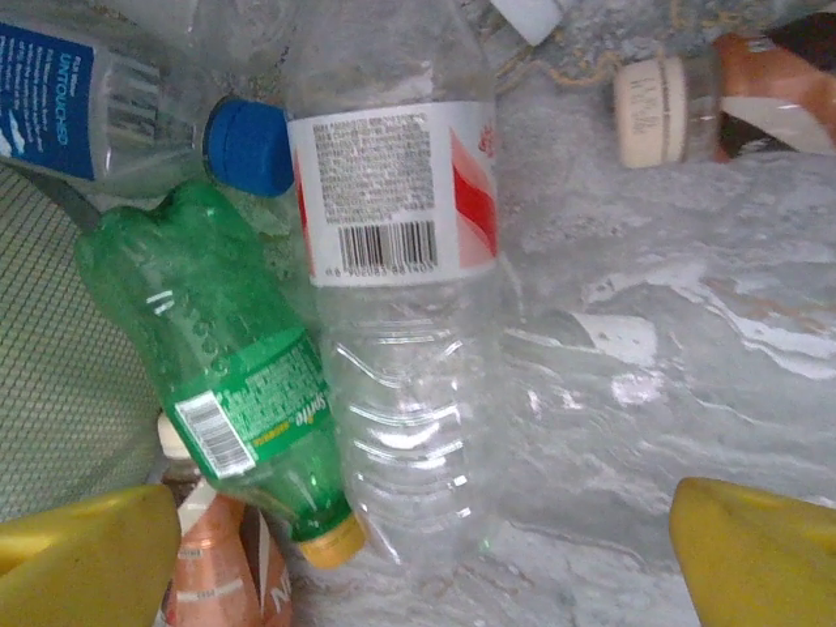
Query: Gust hitting the green bottle at (222, 379) on its outward-facing side: would it move right or left in the photo?
Result: right
Query: To open up the sideways distance to the blue-capped bottle at (131, 105), should the arm shift left or right as seen by the wrist camera?
Result: right
Query: If the green bottle at (222, 379) were pushed sideways toward the image's middle, would it go right or left?
Result: right
Query: For a loop over y counting down from height-1 in top-left-origin pixel coordinates, which is reached first, the blue-capped bottle at (131, 105) or the green bottle at (222, 379)?
Result: the green bottle
